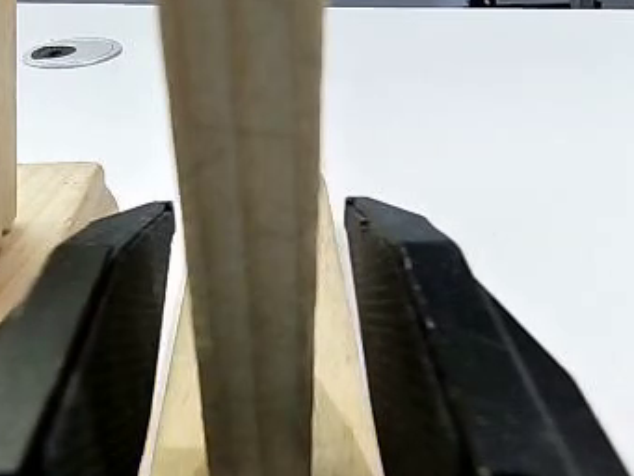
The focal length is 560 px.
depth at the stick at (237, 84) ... 5cm
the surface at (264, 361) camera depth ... 7cm
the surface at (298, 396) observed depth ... 7cm
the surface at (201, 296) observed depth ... 6cm
